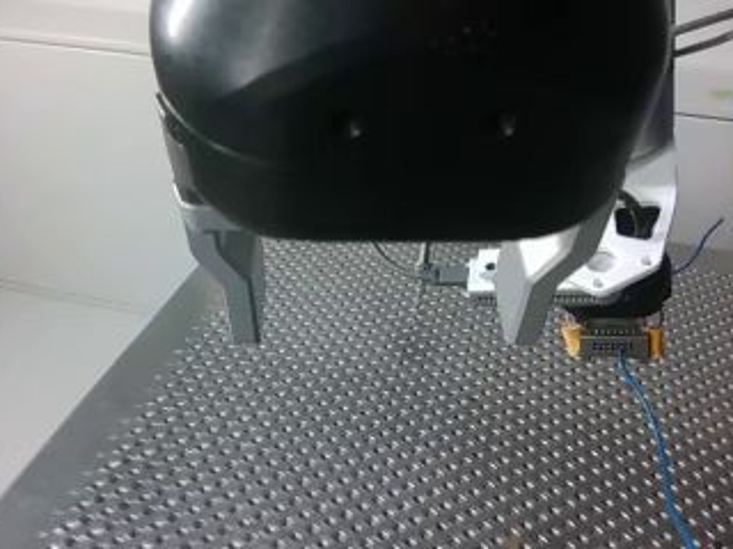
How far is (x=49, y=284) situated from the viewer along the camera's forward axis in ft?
6.170

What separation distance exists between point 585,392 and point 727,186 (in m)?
0.816

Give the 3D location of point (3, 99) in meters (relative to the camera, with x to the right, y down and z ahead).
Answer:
(-0.848, -0.409, 1.604)

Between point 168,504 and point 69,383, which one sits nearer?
point 168,504

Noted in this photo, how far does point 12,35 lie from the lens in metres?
1.512

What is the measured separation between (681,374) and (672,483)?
0.496ft

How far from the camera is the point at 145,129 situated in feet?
5.099

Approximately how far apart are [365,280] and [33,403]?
111.1 cm

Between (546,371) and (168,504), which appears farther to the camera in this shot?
(546,371)

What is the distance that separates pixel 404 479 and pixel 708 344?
37.8 cm

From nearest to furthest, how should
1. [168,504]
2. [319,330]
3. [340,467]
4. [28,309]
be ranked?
[168,504]
[340,467]
[319,330]
[28,309]

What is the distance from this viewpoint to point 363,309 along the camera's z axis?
747 mm

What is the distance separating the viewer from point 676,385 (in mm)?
671

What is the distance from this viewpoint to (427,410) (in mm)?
618

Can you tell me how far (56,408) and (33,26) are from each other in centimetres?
85.3

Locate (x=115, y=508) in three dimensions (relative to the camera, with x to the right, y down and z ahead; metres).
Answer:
(-0.187, 0.175, 0.506)

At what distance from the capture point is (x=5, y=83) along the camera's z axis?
5.188ft

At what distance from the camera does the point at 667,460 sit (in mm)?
587

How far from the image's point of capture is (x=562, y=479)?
0.561 metres

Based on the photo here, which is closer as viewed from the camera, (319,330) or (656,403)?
(656,403)

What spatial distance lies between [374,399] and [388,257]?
0.839 ft

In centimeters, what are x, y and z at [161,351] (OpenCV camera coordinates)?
(-19.9, 7.4, 66.4)

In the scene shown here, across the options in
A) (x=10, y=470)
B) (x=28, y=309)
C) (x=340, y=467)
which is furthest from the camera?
(x=28, y=309)
